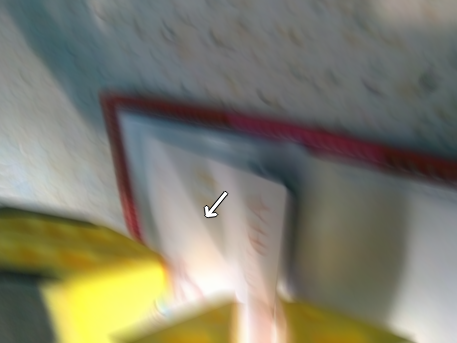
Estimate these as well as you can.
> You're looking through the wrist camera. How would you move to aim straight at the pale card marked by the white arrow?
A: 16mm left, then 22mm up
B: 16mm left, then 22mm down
A
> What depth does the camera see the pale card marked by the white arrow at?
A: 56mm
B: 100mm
B
